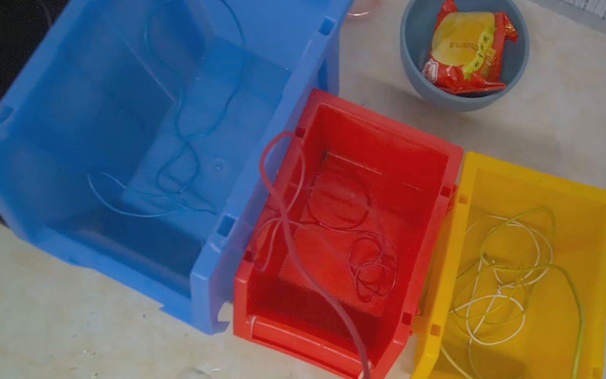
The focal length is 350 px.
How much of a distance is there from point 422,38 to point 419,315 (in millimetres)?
243

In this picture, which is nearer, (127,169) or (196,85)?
(127,169)

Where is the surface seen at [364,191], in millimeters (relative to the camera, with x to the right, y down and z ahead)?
(58, 3, 318)

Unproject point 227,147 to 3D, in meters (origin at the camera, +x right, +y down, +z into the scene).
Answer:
(-0.065, -0.032, 0.344)

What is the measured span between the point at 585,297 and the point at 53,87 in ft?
1.234

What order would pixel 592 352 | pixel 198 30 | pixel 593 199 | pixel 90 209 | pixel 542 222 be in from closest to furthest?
1. pixel 592 352
2. pixel 593 199
3. pixel 542 222
4. pixel 90 209
5. pixel 198 30

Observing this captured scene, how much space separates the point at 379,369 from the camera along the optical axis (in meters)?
0.229

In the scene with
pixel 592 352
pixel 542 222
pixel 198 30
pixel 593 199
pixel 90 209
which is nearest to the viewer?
pixel 592 352

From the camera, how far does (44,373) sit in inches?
12.29

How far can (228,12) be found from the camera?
32.1 centimetres

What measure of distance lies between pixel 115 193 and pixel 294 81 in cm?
19.0

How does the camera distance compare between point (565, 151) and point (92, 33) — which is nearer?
point (92, 33)

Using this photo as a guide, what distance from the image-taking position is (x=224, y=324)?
269 millimetres

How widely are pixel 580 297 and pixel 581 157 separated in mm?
156

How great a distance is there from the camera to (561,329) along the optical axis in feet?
0.748

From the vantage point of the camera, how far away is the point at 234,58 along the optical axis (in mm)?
365

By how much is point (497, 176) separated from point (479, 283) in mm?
101

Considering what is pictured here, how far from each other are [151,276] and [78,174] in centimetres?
8.5

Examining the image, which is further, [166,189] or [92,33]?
[166,189]

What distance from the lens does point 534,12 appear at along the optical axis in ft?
1.176

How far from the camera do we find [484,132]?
1.071 ft

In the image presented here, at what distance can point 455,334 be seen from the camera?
276mm

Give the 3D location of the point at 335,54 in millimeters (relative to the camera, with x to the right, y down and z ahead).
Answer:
(26, -87, 261)
